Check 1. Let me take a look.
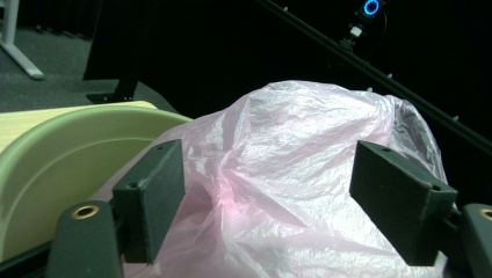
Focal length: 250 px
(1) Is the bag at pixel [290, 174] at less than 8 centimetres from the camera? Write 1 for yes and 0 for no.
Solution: 0
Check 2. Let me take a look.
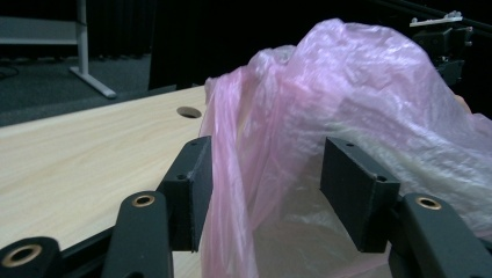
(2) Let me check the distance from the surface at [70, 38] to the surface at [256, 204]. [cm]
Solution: 211.2 centimetres
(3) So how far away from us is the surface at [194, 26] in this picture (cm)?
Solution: 152.5 centimetres
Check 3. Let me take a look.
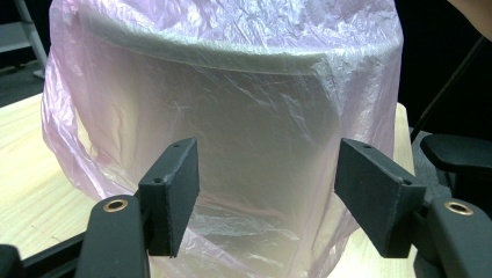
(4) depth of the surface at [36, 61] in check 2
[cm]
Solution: 184.5 centimetres
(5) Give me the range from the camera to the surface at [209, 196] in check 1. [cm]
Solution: 13.7 centimetres
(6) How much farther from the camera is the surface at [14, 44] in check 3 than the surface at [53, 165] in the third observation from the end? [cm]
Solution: 143.1 centimetres
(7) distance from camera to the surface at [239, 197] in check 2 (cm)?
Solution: 10.8 centimetres
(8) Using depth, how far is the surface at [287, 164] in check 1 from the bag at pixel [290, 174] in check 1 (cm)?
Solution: 0.7 centimetres
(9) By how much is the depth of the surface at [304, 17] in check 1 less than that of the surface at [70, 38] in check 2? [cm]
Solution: 55.9 centimetres
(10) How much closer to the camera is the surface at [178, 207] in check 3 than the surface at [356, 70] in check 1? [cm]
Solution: 98.8 centimetres
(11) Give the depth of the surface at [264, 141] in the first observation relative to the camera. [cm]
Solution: 16.3 centimetres
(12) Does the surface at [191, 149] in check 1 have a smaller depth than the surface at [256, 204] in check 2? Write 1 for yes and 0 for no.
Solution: 0
